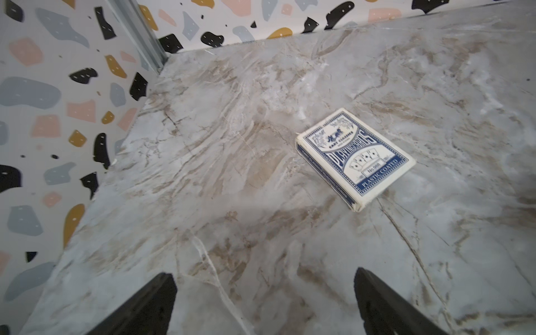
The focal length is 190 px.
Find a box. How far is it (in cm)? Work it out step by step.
Location: (358, 161)
Edge pixels: (323, 120), (386, 187)
Apparent size = sqrt((386 - 323)^2 + (187 - 120)^2) = 92 px
Physical size ≈ 8.8 cm
Depth = focal length * physical size / apparent size = 190 * 8.8 / 92 = 18.2 cm
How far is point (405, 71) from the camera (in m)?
0.246
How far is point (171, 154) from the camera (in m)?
0.248
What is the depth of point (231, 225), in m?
0.187
